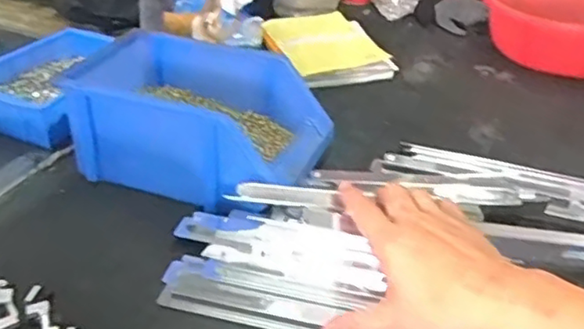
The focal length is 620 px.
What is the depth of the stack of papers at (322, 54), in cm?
92.1
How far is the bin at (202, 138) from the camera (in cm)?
64.7
